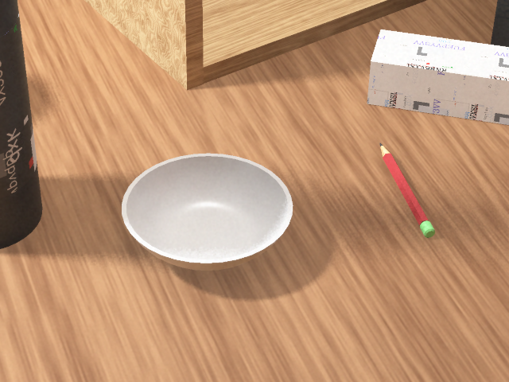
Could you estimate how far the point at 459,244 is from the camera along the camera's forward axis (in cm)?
79.8

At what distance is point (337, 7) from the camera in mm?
997

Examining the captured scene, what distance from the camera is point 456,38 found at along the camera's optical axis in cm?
99.1

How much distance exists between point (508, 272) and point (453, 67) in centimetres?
17.9

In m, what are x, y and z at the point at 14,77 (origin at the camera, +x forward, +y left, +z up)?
(0.728, 0.141, 0.067)

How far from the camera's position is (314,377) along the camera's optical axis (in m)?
0.707

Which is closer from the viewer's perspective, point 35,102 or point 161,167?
point 161,167

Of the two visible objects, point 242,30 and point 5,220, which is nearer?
point 5,220

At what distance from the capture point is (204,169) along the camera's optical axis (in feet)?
2.696

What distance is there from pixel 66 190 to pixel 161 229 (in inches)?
3.17

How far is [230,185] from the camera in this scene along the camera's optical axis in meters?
0.820

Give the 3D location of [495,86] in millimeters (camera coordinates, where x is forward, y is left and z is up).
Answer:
(882, -172, 75)

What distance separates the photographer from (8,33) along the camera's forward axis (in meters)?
0.708

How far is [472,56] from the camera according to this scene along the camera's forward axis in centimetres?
89.9

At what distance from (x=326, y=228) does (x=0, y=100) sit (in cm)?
22.6

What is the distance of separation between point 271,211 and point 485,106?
0.198 meters

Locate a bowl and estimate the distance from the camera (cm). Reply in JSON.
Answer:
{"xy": [207, 210], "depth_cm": 81.4}

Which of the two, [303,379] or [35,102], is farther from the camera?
[35,102]
